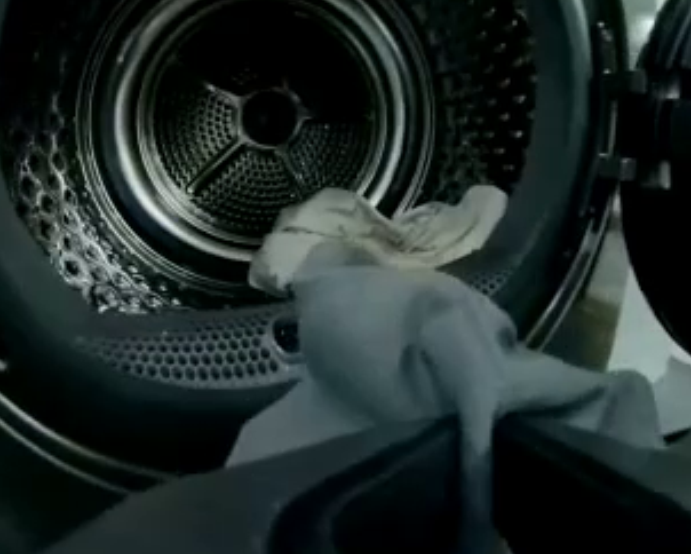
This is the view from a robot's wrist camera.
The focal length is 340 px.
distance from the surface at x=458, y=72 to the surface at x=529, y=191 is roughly 13.8 in
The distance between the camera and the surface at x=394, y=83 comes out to 22.8 in.
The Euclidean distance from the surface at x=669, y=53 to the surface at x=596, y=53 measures 2.2 in.
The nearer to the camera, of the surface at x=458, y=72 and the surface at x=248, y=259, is the surface at x=458, y=72.
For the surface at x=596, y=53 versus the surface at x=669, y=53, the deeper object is the surface at x=596, y=53.
